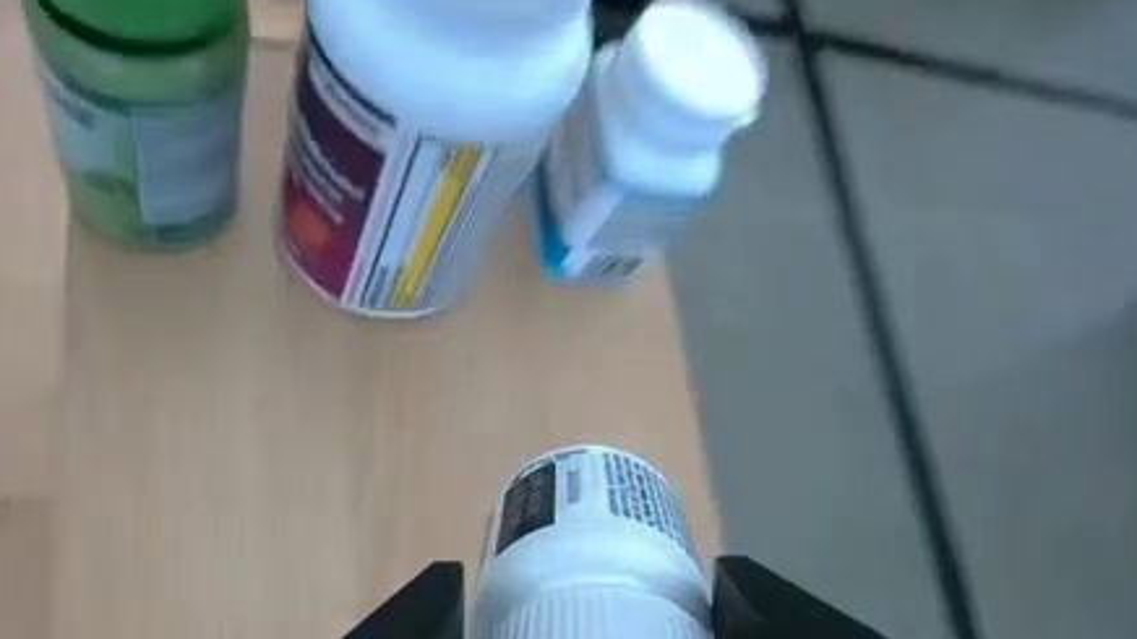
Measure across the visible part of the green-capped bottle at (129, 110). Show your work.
True size ≈ 4.5 cm
Edges: (45, 110), (241, 110)
Apparent size = 241 − 45 = 196 px
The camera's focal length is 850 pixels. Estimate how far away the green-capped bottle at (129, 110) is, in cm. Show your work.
Distance from the camera = focal length × true size / apparent size = 850 × 4.5 / 196 = 19.5 cm
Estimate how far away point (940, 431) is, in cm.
171.7
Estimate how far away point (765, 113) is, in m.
1.857
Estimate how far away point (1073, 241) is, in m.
2.077
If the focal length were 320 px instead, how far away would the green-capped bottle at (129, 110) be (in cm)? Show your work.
Distance from the camera = focal length × true size / apparent size = 320 × 4.5 / 196 = 7.3 cm
